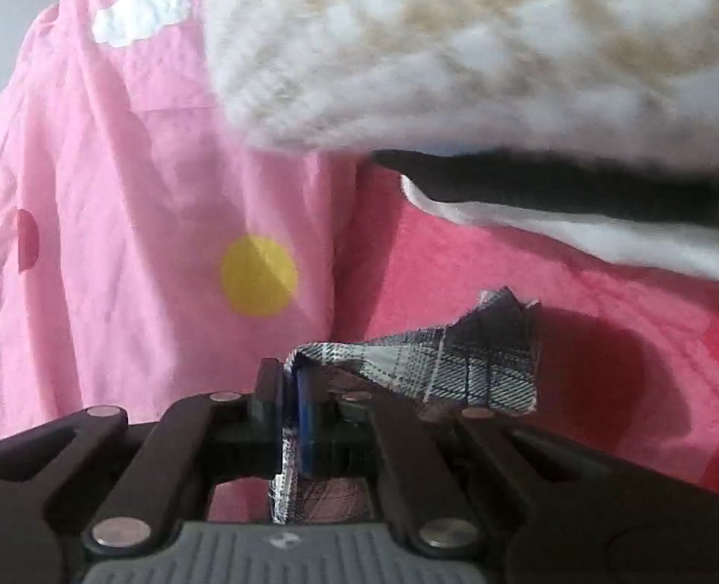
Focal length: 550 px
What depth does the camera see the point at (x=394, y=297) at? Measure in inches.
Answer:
17.3 inches.
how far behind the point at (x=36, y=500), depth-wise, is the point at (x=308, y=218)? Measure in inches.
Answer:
13.9 inches.
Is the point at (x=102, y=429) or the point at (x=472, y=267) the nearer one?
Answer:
The point at (x=102, y=429).
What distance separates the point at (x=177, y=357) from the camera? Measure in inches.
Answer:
14.1 inches.
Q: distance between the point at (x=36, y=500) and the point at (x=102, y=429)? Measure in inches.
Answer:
0.9 inches.
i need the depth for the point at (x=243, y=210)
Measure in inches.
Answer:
15.4 inches.
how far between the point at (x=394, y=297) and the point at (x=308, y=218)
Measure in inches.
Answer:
3.7 inches.
